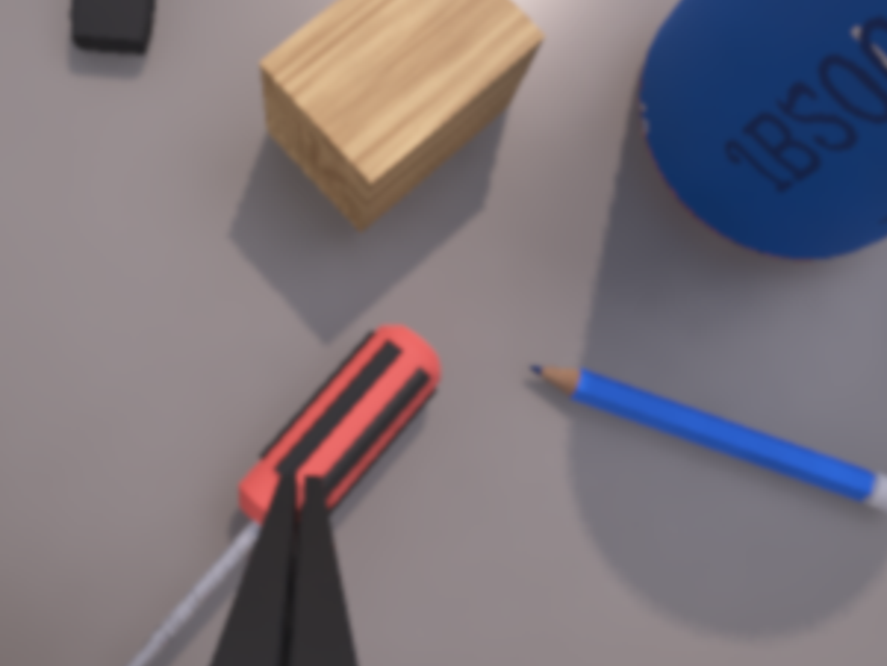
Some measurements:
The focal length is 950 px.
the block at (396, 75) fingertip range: 8.6 cm
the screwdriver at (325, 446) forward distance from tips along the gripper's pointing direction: 3.2 cm
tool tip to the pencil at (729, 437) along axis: 4.5 cm
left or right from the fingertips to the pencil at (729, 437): right
